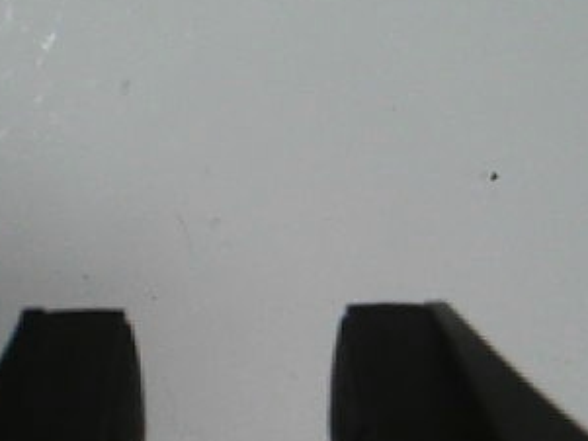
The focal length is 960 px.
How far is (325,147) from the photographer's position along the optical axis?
0.375 meters

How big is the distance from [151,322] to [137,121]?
7.6 centimetres

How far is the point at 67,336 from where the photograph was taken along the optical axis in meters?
0.101

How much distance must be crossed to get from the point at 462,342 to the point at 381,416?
1.2 cm

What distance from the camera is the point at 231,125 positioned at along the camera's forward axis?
0.367 meters

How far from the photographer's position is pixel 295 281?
1.169ft

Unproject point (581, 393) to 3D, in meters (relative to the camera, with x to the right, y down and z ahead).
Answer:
(0.105, 0.062, 0.375)

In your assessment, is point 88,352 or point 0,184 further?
point 0,184

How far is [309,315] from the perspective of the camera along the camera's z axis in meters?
0.354

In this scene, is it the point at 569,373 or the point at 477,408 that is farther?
the point at 569,373

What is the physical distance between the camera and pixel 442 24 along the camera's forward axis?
0.407m

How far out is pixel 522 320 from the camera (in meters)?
0.377

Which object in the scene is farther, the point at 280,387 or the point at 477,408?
the point at 280,387

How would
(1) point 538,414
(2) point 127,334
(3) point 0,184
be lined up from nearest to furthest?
(1) point 538,414 < (2) point 127,334 < (3) point 0,184

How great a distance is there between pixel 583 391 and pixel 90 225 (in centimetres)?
19.1

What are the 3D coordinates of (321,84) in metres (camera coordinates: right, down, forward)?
(0.011, -0.054, 0.383)

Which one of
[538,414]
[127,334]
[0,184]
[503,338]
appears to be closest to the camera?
[538,414]

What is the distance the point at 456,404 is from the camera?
0.091 metres

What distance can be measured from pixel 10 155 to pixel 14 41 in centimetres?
4.6

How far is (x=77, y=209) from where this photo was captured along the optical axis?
0.341m

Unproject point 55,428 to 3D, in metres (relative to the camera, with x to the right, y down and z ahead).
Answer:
(-0.021, 0.018, 0.087)

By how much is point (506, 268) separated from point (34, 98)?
0.626 ft

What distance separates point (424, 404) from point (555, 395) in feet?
0.967
